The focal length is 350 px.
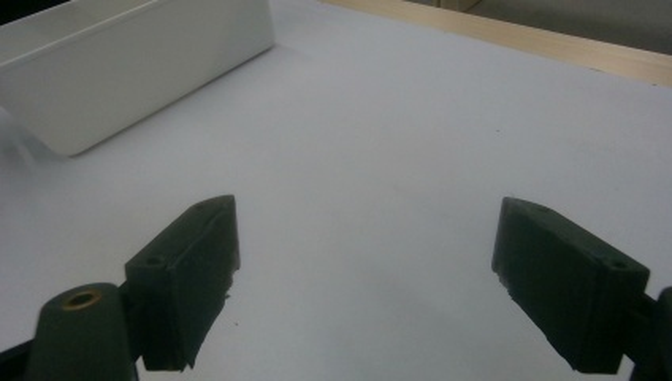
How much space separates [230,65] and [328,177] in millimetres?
209

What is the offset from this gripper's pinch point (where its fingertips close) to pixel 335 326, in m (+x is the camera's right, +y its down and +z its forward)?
(-0.009, 0.069, 0.079)

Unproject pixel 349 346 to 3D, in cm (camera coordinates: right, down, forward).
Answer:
(0.7, 8.3, 18.3)

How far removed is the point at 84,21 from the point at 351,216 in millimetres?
347

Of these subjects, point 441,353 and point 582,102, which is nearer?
point 441,353

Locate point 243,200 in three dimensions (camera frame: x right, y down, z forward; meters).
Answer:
(-0.070, 0.008, 0.262)

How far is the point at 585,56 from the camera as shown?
0.350 metres

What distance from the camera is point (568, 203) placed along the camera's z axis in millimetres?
220

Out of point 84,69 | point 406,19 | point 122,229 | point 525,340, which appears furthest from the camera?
point 406,19

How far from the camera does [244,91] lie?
1.189 feet

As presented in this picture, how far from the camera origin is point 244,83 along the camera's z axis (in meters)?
0.372

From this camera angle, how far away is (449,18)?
448 millimetres

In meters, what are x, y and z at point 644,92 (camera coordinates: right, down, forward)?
(0.248, -0.078, 0.275)

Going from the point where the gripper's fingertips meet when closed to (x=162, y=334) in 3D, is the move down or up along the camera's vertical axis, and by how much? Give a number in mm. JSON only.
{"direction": "down", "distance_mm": 21}

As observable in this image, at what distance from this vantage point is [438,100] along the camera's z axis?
0.308m

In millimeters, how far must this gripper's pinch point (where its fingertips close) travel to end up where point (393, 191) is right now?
140

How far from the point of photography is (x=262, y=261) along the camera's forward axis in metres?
0.225

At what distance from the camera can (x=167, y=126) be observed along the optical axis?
0.340 meters

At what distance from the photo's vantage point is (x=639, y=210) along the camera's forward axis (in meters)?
0.209

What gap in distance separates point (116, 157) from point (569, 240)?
35.4 centimetres

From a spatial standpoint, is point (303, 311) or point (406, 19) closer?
point (303, 311)

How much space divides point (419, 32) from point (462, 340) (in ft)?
1.108

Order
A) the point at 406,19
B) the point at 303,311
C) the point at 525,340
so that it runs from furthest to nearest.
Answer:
the point at 406,19 → the point at 303,311 → the point at 525,340

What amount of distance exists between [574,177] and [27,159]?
47.6 centimetres

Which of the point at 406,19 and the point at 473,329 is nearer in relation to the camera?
the point at 473,329

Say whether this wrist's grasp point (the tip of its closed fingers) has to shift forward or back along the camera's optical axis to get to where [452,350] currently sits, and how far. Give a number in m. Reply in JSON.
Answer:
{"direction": "forward", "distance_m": 0.062}

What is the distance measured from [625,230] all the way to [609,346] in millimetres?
179
